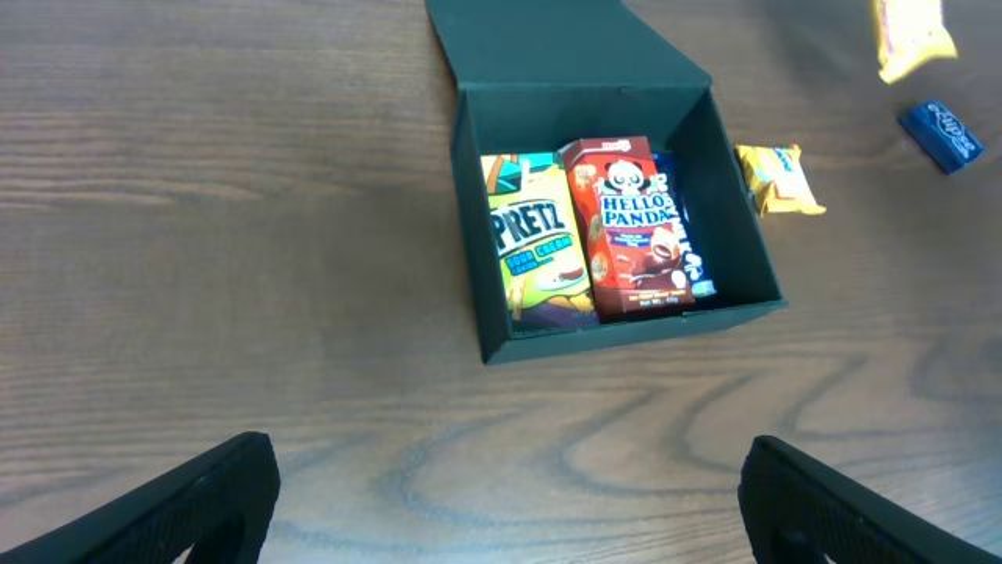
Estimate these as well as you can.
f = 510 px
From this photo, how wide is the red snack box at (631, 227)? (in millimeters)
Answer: 76 mm
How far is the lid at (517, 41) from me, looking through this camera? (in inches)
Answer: 16.2 in
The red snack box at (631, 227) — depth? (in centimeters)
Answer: 37.3 cm
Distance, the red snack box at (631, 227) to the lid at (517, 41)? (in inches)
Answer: 7.1 in
